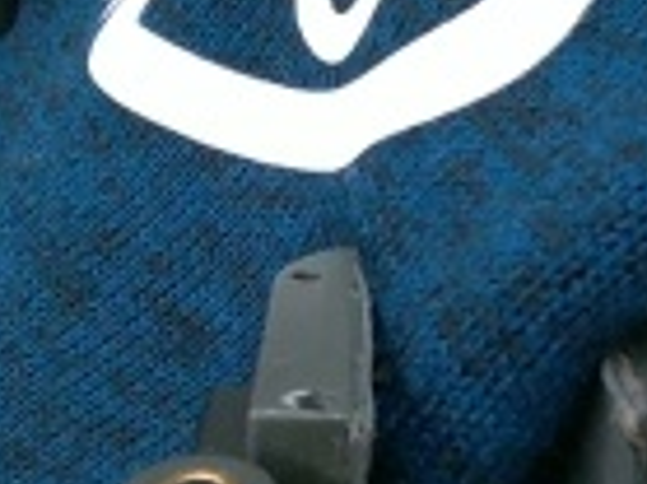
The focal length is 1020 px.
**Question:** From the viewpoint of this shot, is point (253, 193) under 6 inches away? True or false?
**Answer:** true

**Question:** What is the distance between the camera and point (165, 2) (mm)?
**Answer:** 134 millimeters

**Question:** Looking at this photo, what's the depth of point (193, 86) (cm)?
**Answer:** 12.0 centimeters

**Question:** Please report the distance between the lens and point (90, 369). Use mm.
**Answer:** 111 millimeters

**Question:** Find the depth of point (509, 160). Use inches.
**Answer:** 3.2 inches

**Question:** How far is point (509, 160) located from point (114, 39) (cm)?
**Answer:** 7.7 centimeters

